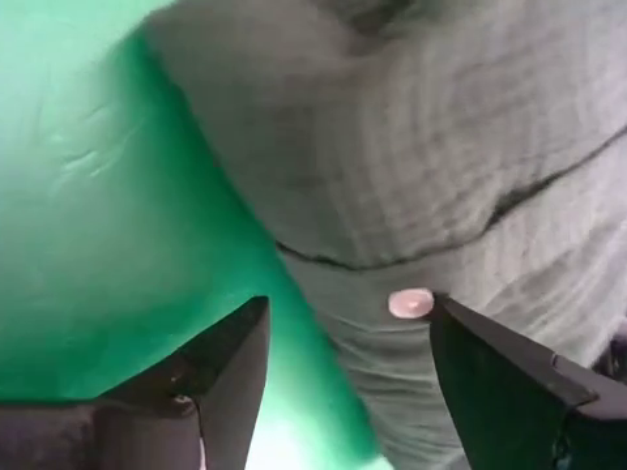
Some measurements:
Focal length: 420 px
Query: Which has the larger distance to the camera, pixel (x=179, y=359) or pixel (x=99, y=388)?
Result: pixel (x=99, y=388)
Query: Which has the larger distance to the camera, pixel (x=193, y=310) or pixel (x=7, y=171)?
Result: pixel (x=193, y=310)
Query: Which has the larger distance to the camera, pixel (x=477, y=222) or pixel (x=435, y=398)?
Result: pixel (x=435, y=398)
